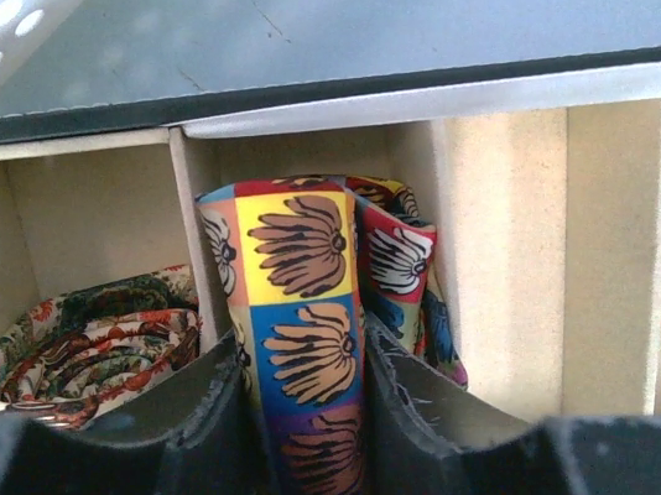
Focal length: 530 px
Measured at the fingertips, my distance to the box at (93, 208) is 7.5 centimeters.
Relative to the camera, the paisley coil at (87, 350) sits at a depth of 15.3 centimeters.
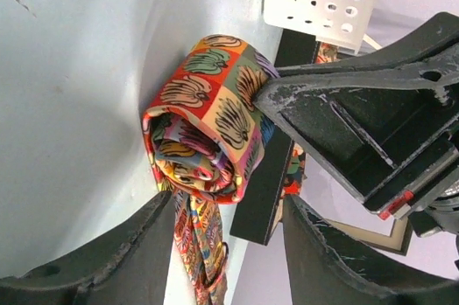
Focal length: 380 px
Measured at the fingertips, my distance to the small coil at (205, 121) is 3.5 centimeters.
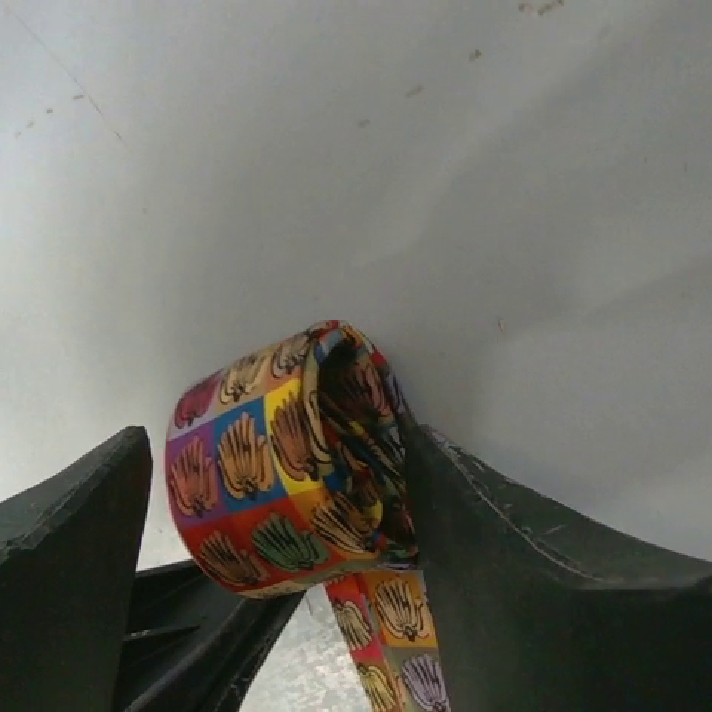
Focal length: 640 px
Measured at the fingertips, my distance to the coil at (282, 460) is 1.2 centimeters.
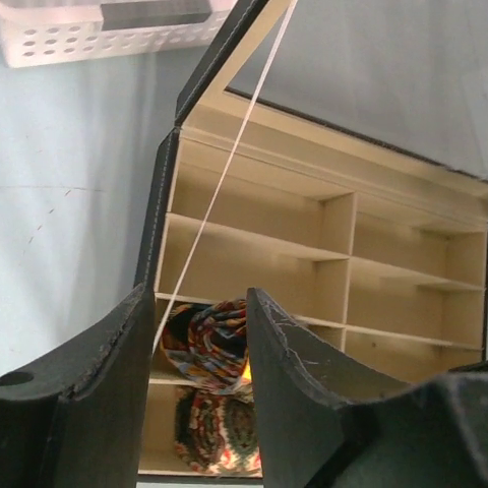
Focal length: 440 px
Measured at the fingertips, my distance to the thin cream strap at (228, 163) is 22.8 centimeters.
